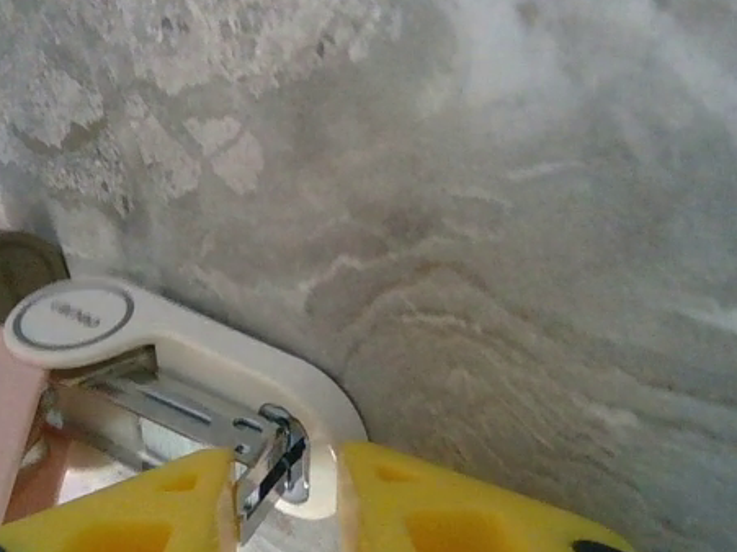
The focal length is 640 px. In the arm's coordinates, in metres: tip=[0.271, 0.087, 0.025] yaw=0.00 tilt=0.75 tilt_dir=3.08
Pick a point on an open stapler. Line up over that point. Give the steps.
Open stapler: pixel (190, 338)
Where the gripper would land: (297, 468)
Error right in the picture ≈ -0.024 m
Error up in the picture ≈ 0.012 m
Picture right, in the arm's axes = (cos(yaw), sin(yaw)) = (cos(0.00), sin(0.00)) = (1.000, 0.000)
Picture up, in the arm's axes = (-sin(yaw), cos(yaw)) = (0.000, 1.000)
Move = error right * picture right + error up * picture up = -0.024 * (1.000, 0.000) + 0.012 * (0.000, 1.000) = (-0.024, 0.012) m
New position = tip + move = (0.271, 0.087) + (-0.024, 0.012) = (0.247, 0.099) m
Length of the move = sqrt((-0.024)^2 + 0.012^2) = 0.027 m
Lined up to begin with (within 0.02 m)? 0.027 >= 0.02, so no
